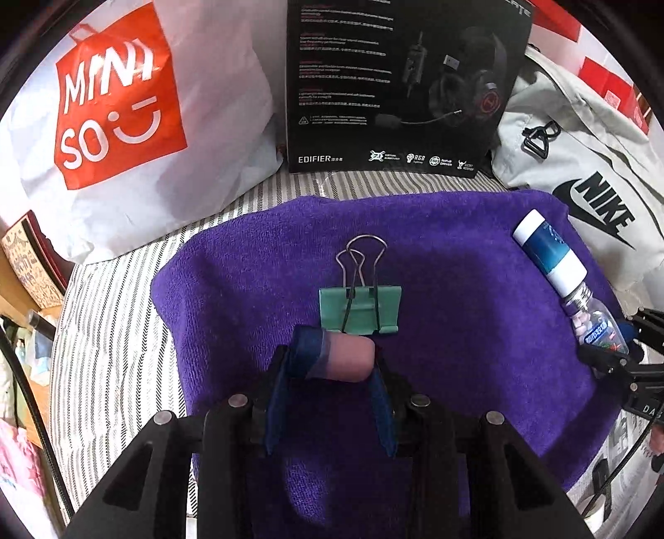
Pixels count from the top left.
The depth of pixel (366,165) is 218mm.
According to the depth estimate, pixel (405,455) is 65mm from the camera.
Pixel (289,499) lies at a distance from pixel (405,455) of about 66mm.
